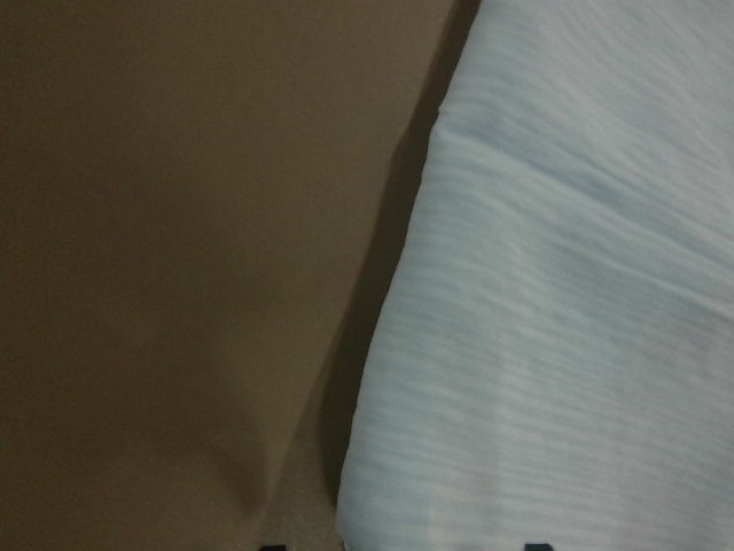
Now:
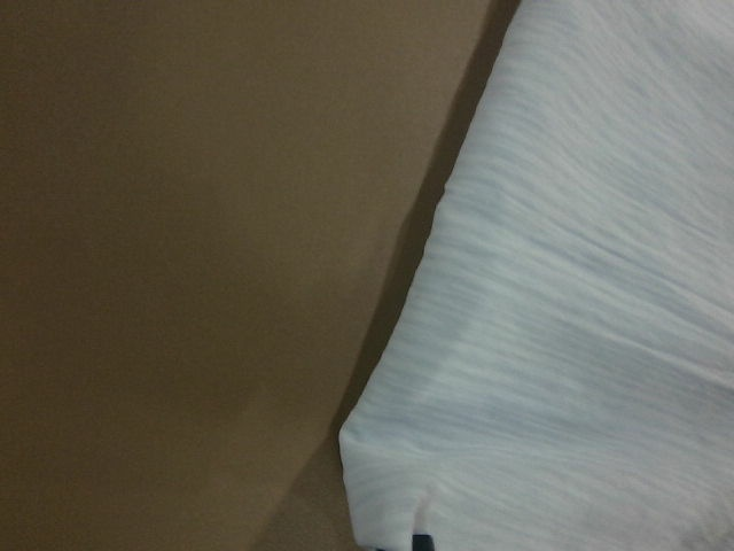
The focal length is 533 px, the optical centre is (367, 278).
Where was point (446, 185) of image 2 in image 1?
[441, 107]
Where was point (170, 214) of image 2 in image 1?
[158, 130]
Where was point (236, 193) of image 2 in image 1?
[227, 110]
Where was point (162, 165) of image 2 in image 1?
[149, 80]
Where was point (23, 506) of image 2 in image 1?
[7, 435]
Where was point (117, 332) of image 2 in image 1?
[104, 252]
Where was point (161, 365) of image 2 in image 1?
[151, 288]
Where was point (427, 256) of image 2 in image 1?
[426, 179]
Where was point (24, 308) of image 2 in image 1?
[5, 225]
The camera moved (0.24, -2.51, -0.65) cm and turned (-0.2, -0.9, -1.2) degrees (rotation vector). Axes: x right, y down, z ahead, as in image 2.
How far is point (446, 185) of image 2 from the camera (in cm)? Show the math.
In image 1: (441, 107)
Lens distortion: small
With the camera's turn undone = (441, 107) rotated by (0.2, 0.9, 1.2) degrees = (453, 106)
Shift in y = 106 - 185 = -79 px
Pixels from centre = 106 - 278 = -172 px
Depth = (focal length × move down - pixels from centre × move ahead) / shift = (533 × (-2.51) - (-172) × (-0.65)) / (-79) = (-1337.83 - 111.8) / (-79) = -1449.63 / (-79) = 18.3 cm
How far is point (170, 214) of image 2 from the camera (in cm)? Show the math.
In image 1: (158, 130)
Lens distortion: small
With the camera's turn undone = (158, 130) rotated by (0.2, 0.9, 1.2) degrees = (171, 125)
Shift in y = 125 - 214 = -89 px
Pixels from centre = 125 - 278 = -153 px
Depth = (focal length × move down - pixels from centre × move ahead) / shift = (533 × (-2.51) - (-153) × (-0.65)) / (-89) = (-1337.83 - 99.45) / (-89) = -1437.28 / (-89) = 16.1 cm
